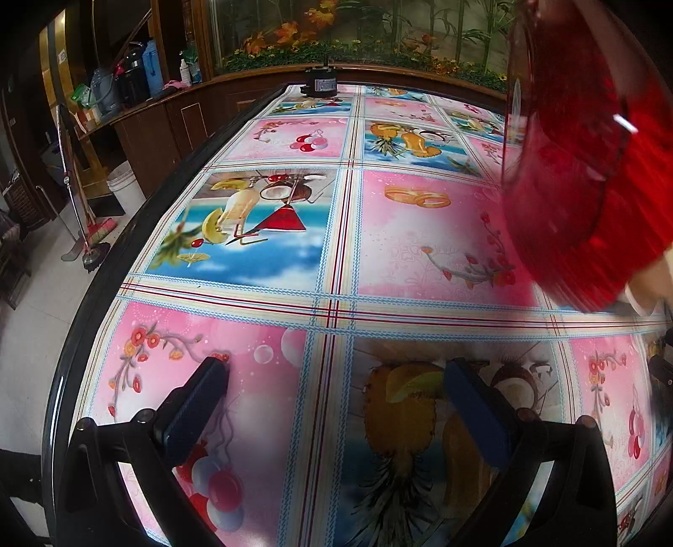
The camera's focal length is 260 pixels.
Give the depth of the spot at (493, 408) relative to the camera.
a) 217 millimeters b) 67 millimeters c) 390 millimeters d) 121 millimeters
b)
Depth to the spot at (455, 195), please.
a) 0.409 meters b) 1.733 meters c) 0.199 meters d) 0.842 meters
c)
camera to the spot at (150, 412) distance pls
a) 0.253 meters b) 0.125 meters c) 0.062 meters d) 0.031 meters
c)
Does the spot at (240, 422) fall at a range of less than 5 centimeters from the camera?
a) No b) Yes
a)
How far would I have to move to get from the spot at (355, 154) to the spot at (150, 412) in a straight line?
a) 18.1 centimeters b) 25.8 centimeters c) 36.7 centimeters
b)
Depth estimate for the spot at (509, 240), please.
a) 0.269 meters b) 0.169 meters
b)
